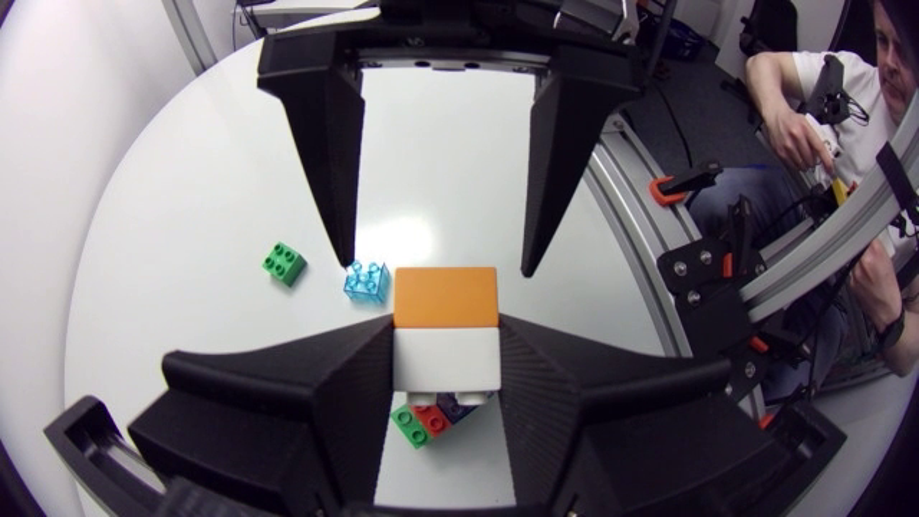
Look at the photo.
width of the orange brick at (445, 295)?
About 0.018 metres.
How far away does the orange brick at (445, 295) sit from the point where this was shot?
I'd estimate 0.096 metres.
Need the orange brick at (445, 295)'s length.
Somewhere around 0.030 metres.
